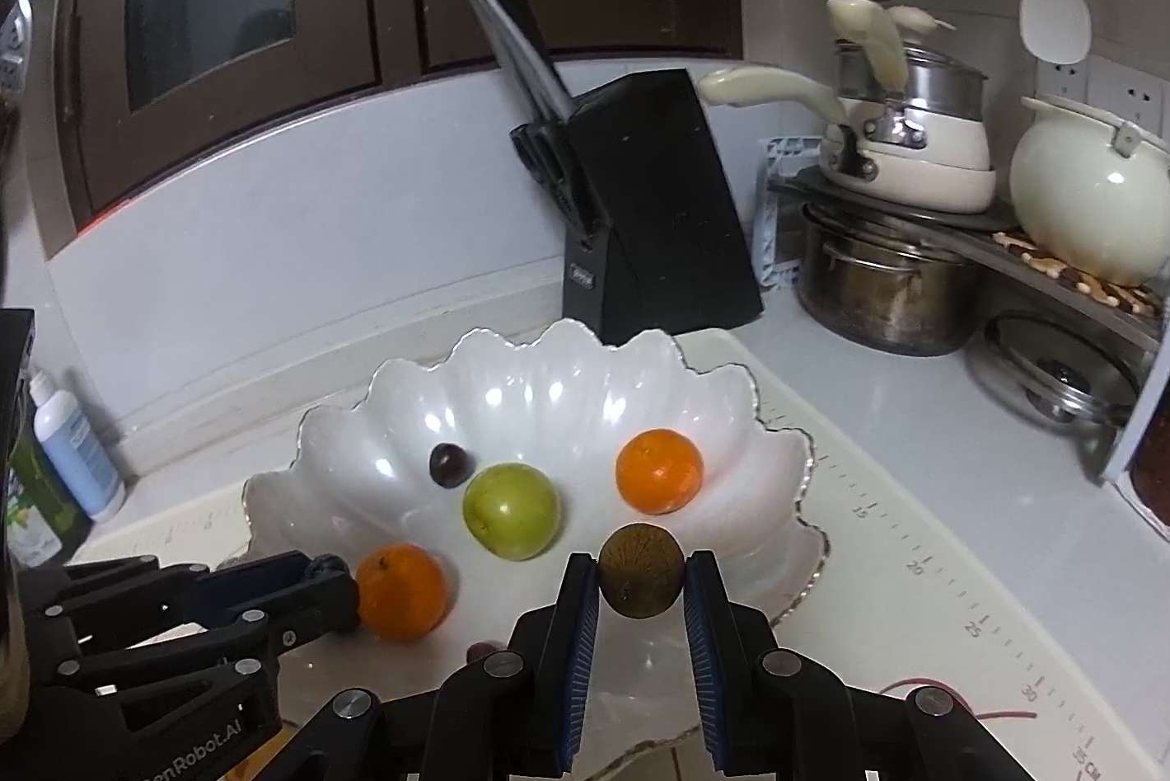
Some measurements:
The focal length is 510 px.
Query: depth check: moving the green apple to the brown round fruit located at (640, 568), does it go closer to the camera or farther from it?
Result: closer
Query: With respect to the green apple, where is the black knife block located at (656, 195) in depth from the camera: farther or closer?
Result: farther
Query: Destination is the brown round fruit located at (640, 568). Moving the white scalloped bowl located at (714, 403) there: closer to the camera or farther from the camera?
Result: closer
